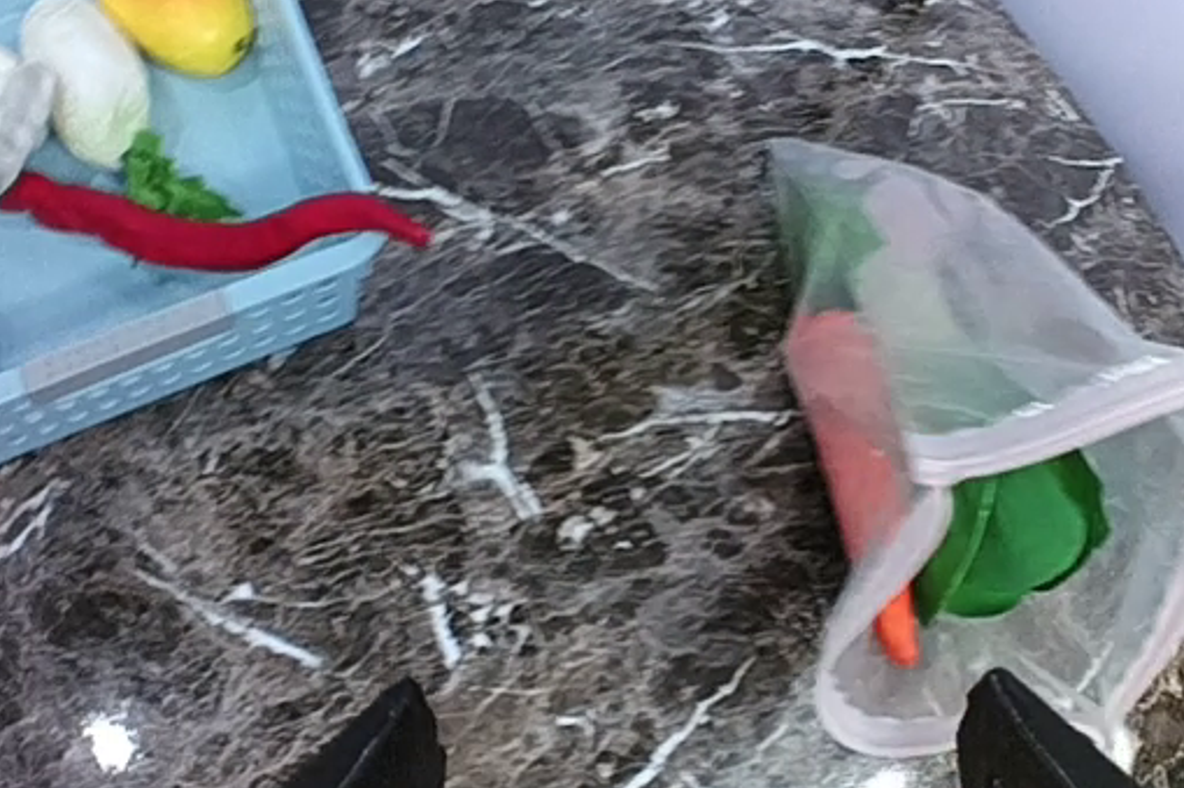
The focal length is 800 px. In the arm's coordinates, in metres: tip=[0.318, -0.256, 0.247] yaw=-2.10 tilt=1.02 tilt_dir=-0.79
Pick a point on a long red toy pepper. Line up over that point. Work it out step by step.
Long red toy pepper: at (196, 245)
Spot straight below the gripper: (474, 724)
Offset right in the image ≈ -0.137 m
Offset up in the image ≈ 0.162 m
Image right, in the arm's axes = (cos(yaw), sin(yaw)) = (cos(-2.10), sin(-2.10)) = (-0.505, -0.863)
Image up, in the arm's axes = (-sin(yaw), cos(yaw)) = (0.863, -0.505)
Move = offset right × image right + offset up × image up = -0.137 × (-0.505, -0.863) + 0.162 × (0.863, -0.505) = (0.209, 0.036) m
Goal = tip + move = (0.318, -0.256) + (0.209, 0.036) = (0.527, -0.220) m
Length of the move = √(0.209² + 0.036²) = 0.212 m
Lined up before moving (within 0.02 m)? 0.212 ≥ 0.02, so no
